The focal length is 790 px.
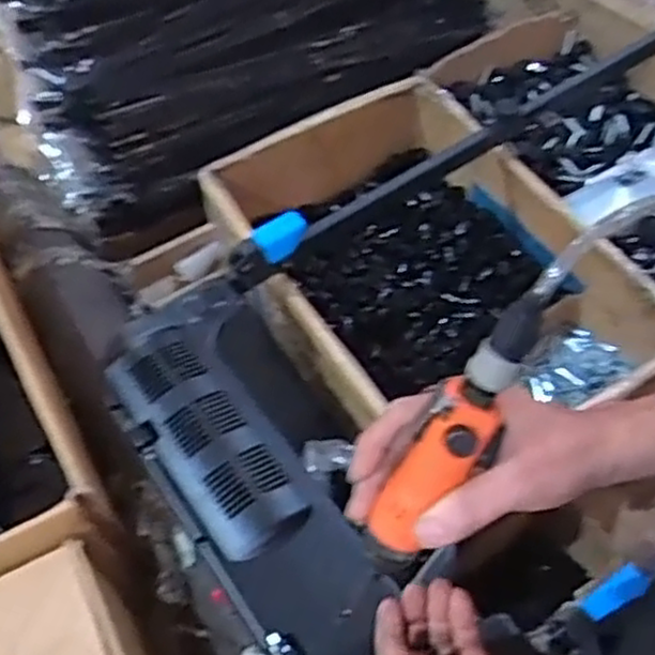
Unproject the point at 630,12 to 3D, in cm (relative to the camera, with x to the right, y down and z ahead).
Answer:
(43.8, -45.5, 115.4)

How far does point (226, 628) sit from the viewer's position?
2.171ft

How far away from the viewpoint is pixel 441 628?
1.850ft

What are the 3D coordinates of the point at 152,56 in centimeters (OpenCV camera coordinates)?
(-36.1, -56.0, 166.1)

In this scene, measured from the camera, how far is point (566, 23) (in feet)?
3.87

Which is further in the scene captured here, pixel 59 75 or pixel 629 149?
pixel 59 75

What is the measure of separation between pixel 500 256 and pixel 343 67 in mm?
997

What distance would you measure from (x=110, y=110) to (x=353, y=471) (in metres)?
1.41

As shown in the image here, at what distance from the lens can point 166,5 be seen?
1.57 metres

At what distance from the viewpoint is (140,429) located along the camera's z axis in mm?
716

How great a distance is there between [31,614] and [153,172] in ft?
4.47

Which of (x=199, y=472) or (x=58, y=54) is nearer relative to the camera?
(x=199, y=472)

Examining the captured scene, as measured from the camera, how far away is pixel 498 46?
3.965ft

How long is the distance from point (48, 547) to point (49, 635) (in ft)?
0.23

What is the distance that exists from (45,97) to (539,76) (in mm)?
980

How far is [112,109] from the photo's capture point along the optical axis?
5.531 feet

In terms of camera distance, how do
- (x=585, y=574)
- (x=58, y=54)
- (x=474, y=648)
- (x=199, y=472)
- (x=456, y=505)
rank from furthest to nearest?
(x=58, y=54)
(x=585, y=574)
(x=199, y=472)
(x=474, y=648)
(x=456, y=505)

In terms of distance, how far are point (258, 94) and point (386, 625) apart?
1508 mm

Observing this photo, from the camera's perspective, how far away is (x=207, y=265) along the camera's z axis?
3.709ft

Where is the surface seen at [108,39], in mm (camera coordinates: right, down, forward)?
(-434, -572, 1597)

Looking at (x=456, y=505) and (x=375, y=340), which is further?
(x=375, y=340)

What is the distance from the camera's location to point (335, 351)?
82.1cm

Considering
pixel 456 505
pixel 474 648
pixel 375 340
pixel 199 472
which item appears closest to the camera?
pixel 456 505
